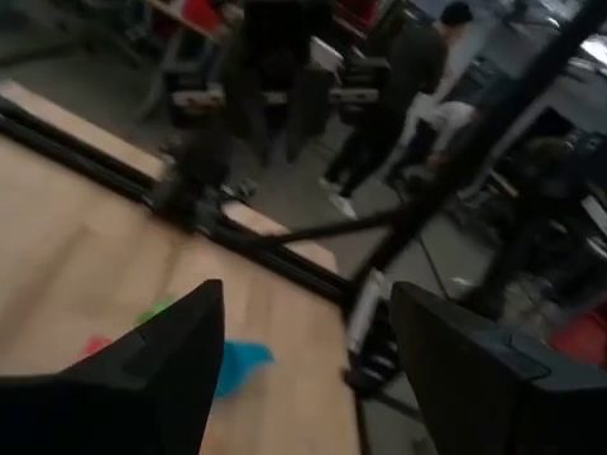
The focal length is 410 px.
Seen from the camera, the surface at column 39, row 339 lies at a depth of forty-three centimetres.
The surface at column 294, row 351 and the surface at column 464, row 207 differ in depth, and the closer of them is the surface at column 294, row 351.
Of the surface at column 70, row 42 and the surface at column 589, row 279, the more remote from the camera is the surface at column 70, row 42.
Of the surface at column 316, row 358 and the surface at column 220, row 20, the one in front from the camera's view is the surface at column 316, row 358.
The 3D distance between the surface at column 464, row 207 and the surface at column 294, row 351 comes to five hundred ten centimetres.
